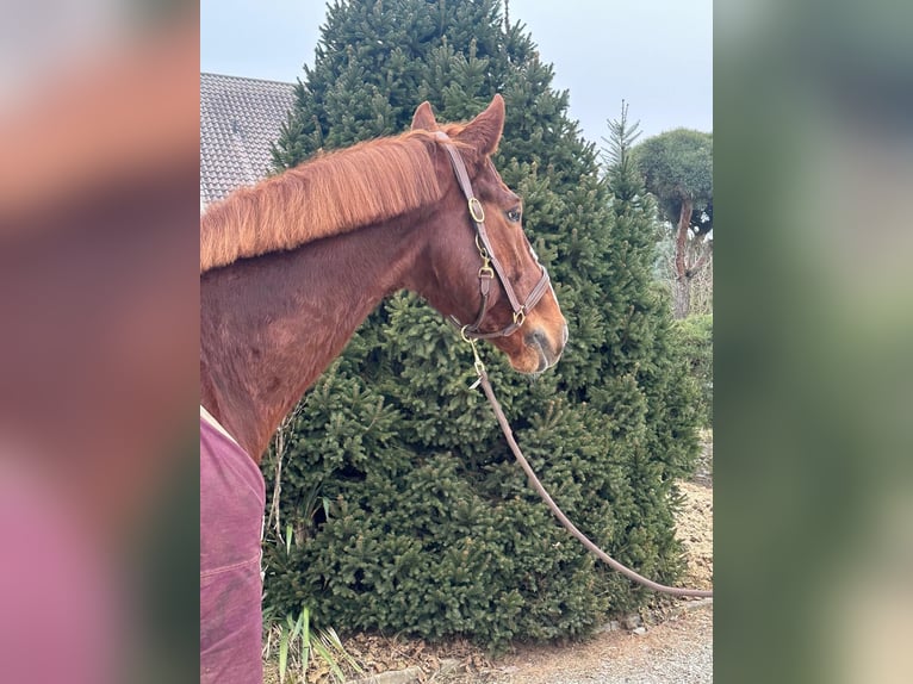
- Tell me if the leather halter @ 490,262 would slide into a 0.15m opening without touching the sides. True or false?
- False
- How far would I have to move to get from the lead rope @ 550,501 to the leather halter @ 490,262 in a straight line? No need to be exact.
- 0.6m
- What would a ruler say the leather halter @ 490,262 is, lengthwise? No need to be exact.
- 0.6m
